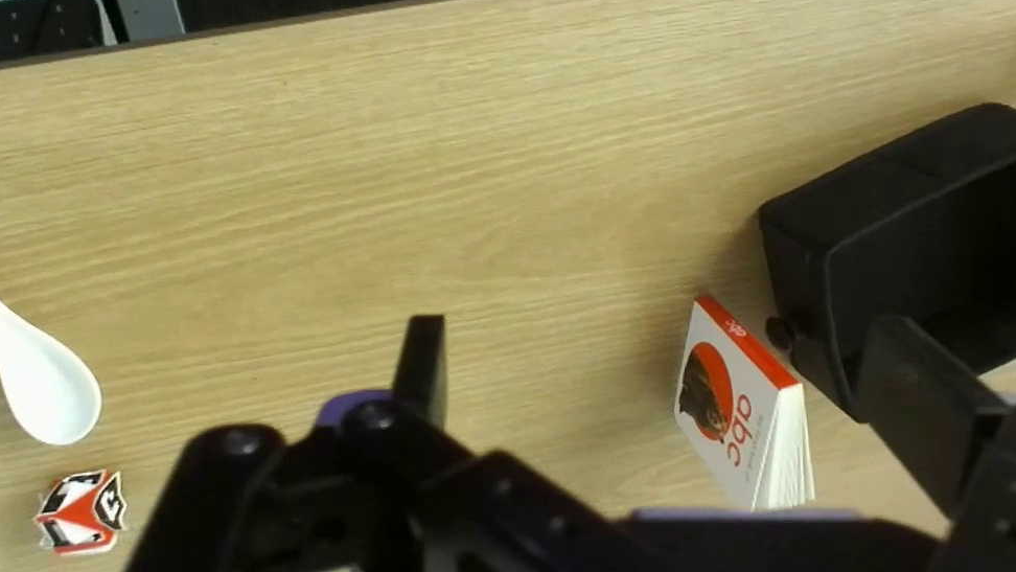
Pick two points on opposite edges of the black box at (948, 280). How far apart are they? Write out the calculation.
True span ≈ 15.9 cm
Endpoints: (885, 144), (990, 369)
Span in the image = sqrt((990 - 885)^2 + (369 - 144)^2) = 248 px
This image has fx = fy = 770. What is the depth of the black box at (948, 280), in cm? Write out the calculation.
Distance from the camera = focal length * true span / span in the image = 770 * 15.9 / 248 = 49.4 cm
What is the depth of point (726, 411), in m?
0.453
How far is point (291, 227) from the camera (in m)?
0.413
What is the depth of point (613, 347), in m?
0.492
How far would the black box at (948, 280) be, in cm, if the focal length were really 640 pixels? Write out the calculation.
Distance from the camera = focal length * true span / span in the image = 640 * 15.9 / 248 = 41.0 cm
